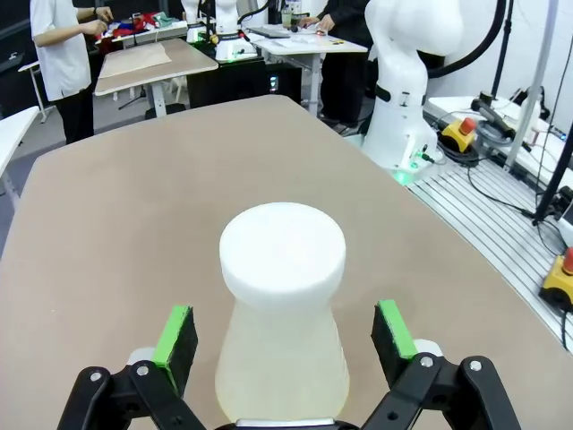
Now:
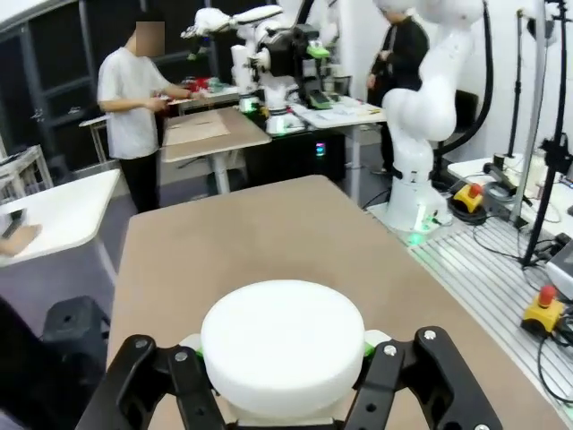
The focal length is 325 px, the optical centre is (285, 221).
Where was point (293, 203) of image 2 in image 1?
[245, 126]
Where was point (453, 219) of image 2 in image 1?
[444, 157]
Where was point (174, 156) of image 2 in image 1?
[108, 87]
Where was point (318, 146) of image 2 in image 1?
[270, 80]
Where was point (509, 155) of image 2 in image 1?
[493, 97]
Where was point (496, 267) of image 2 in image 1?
[499, 218]
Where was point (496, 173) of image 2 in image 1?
[487, 111]
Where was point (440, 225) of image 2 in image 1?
[432, 162]
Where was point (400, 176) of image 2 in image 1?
[387, 98]
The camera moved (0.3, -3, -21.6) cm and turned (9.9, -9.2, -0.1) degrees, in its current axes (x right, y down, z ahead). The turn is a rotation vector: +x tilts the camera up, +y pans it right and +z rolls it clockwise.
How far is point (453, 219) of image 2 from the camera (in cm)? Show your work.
In image 1: (444, 157)
Lens distortion: too large to triangulate
Estimated depth: about 92.8 cm
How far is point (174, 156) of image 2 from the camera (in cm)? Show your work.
In image 1: (108, 87)
Lens distortion: too large to triangulate
Estimated depth: about 165.7 cm
